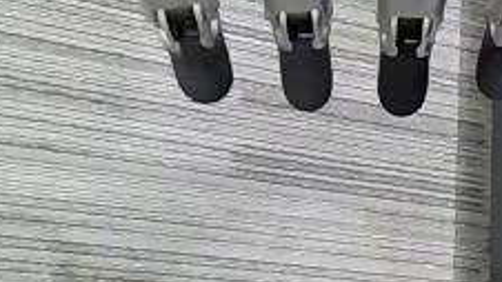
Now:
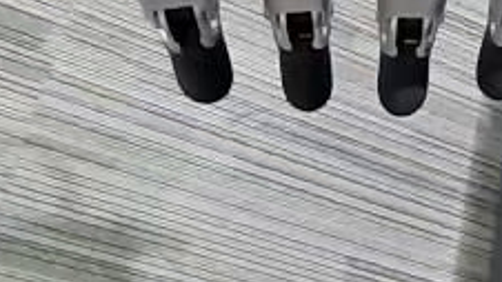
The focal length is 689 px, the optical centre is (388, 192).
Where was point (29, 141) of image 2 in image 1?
out of view
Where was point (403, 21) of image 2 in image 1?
on the gripper
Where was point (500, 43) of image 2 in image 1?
on the gripper
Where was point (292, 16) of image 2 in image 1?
on the gripper
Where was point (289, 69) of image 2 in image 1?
on the gripper
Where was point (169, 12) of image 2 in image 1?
on the gripper
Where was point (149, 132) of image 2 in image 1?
out of view
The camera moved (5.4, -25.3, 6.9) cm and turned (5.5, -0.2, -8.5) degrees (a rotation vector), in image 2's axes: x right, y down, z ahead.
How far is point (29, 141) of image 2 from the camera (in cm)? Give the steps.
Match in image 1: out of view, so can't triangulate
Depth by eye ≈ 57.3 cm
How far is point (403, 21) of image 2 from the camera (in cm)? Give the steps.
Match in image 1: it moves with the camera, so can't triangulate
Depth by eye ≈ 16.0 cm
